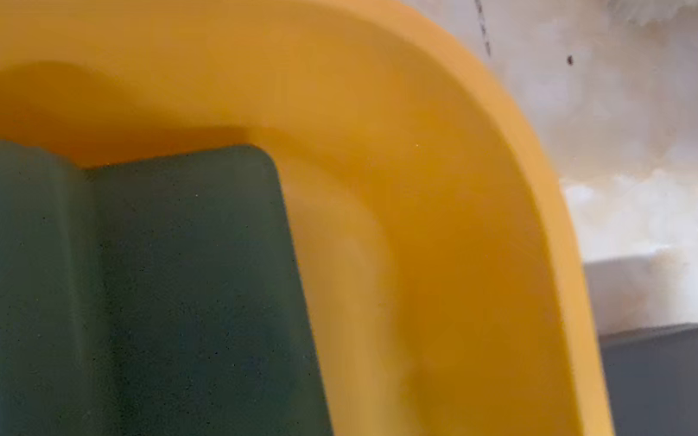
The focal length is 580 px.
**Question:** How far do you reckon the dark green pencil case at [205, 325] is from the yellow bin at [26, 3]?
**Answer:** 6.1 centimeters

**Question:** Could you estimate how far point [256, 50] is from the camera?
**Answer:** 10.3 centimeters

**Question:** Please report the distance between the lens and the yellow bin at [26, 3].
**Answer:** 8.5 centimeters

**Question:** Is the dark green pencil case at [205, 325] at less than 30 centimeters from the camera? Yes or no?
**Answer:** Yes

